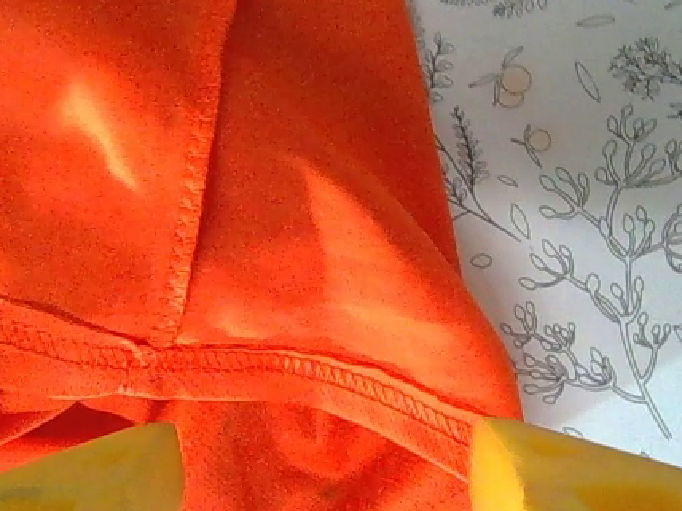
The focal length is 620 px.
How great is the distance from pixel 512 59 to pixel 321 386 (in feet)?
0.377

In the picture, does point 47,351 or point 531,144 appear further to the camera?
point 531,144

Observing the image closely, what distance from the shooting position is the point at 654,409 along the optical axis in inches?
7.82

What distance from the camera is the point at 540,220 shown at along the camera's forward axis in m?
0.196

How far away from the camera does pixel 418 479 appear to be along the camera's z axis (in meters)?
0.191

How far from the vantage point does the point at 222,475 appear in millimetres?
194

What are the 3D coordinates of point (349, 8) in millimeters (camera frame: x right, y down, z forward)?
(3, -76, 187)

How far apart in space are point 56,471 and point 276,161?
109 millimetres

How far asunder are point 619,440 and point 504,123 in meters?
0.105

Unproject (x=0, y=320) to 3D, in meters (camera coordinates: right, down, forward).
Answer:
(-0.089, 0.017, 0.161)

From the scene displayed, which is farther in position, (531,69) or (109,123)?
(531,69)

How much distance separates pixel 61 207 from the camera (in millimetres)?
166

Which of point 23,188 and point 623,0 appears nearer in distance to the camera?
point 23,188

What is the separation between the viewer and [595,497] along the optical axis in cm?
7.4

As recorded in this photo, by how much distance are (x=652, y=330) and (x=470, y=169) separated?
75 mm

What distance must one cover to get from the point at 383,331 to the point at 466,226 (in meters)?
0.048

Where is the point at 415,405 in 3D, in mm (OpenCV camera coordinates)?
(20, 41, 176)

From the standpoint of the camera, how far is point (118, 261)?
6.56 inches

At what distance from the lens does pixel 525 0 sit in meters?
0.190

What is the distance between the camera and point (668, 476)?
7.4 centimetres

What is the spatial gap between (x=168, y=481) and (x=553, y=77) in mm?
162
